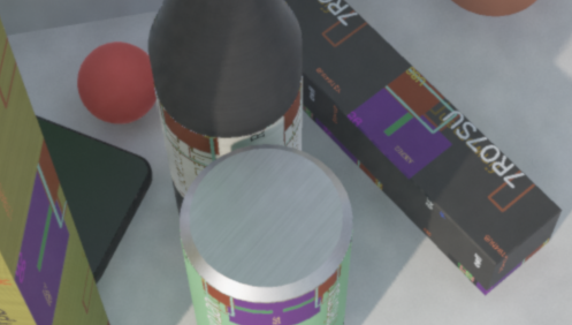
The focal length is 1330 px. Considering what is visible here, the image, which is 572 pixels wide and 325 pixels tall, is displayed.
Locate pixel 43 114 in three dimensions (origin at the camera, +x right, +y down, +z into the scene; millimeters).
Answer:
(-120, -24, 662)

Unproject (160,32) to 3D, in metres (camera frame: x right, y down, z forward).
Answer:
(-0.047, -0.049, 0.500)

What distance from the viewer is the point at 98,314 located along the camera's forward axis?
572 millimetres

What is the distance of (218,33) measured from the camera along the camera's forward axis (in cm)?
47.9

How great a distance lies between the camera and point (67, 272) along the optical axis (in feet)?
1.646

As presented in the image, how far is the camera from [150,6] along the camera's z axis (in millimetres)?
685

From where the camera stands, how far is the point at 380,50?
63.4 cm

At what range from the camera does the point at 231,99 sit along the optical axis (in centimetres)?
50.1

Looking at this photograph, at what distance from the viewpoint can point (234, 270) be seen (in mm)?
491

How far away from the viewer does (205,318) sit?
0.538 metres

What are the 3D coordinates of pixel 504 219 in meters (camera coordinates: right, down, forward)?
(0.098, 0.026, 0.593)

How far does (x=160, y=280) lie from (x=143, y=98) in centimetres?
8.7

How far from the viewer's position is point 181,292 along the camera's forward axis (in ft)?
2.027
